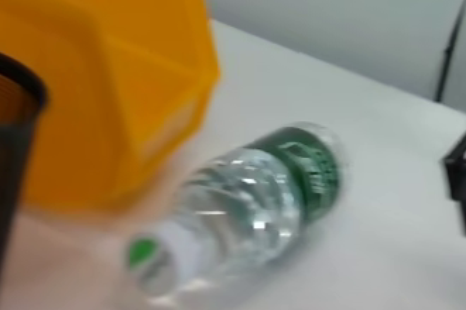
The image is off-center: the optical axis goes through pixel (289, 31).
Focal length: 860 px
Tell me the coordinates of the label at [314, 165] in the camera's frame of reference, where the axes are x right, y down, z forward, in centimeters. Answer: (1.3, 7.4, 47.7)
What is the position of the bottle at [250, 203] expressed in the camera frame? Axes: x right, y down, z forward. Answer in centimeters. Answer: (-2.0, 8.6, 42.8)
